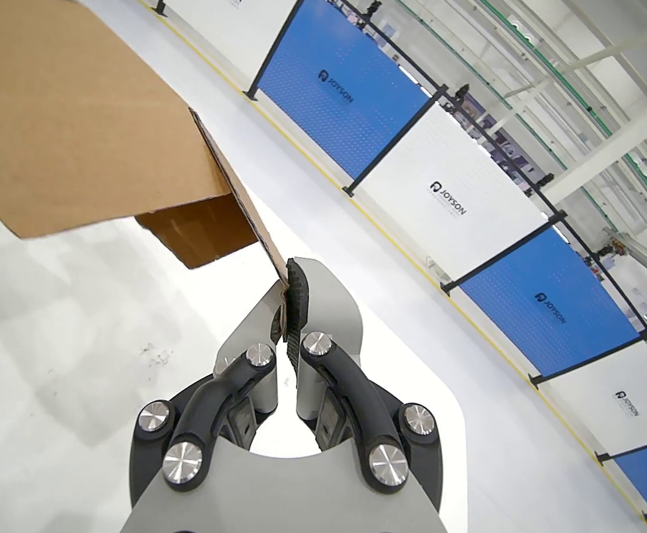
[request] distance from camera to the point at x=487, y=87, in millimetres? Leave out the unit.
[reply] 4185
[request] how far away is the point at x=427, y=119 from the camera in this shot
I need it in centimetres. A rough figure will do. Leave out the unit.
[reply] 239
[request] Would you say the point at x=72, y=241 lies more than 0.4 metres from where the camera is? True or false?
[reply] false
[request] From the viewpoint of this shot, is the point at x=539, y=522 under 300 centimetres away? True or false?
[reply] true
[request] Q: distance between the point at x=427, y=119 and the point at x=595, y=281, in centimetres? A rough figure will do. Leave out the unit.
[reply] 203
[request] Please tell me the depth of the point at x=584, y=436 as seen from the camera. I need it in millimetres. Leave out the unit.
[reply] 3060
